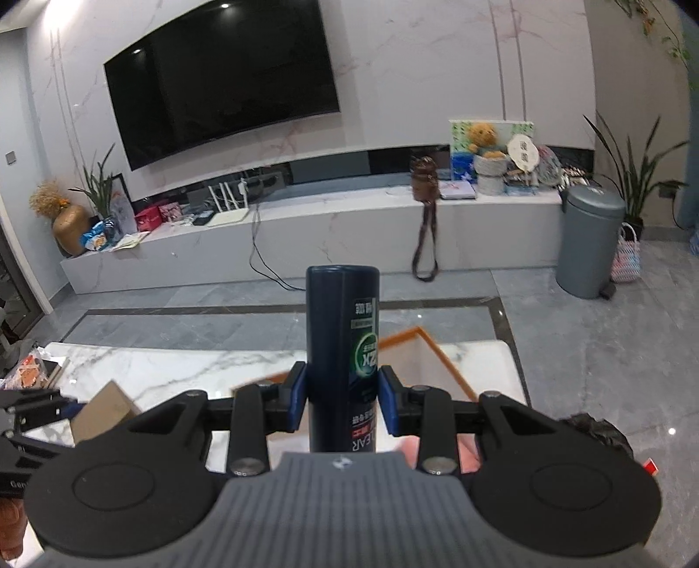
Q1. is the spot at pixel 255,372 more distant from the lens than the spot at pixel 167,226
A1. No.

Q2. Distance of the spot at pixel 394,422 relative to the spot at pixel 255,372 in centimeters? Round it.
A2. 43 centimetres.

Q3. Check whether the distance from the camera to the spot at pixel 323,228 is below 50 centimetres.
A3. No.

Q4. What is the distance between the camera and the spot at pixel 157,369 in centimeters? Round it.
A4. 52 centimetres.

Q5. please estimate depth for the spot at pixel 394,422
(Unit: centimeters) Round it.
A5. 10 centimetres.

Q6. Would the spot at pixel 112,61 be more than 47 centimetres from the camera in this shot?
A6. Yes.

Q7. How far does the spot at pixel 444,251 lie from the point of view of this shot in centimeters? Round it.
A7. 128 centimetres.

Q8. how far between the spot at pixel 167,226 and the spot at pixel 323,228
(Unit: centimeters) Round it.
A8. 95 centimetres.

